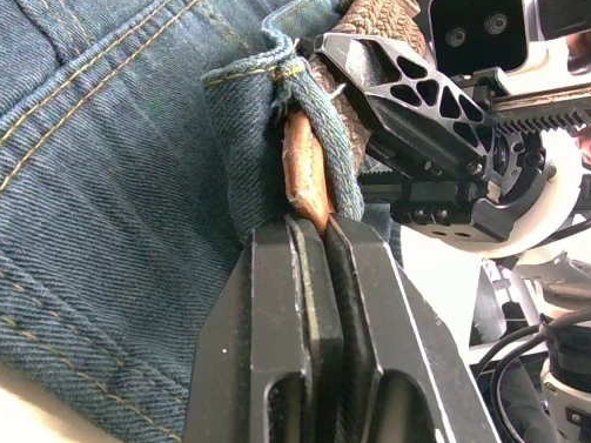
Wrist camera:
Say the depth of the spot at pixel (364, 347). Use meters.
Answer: 0.060 meters
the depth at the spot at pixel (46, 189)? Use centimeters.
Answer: 9.9 centimeters
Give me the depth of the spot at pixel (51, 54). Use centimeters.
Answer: 11.3 centimeters
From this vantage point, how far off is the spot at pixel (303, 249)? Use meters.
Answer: 0.078 meters
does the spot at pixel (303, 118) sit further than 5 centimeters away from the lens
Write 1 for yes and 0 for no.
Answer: 1
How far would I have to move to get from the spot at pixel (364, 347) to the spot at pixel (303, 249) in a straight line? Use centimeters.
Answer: 2.2 centimeters
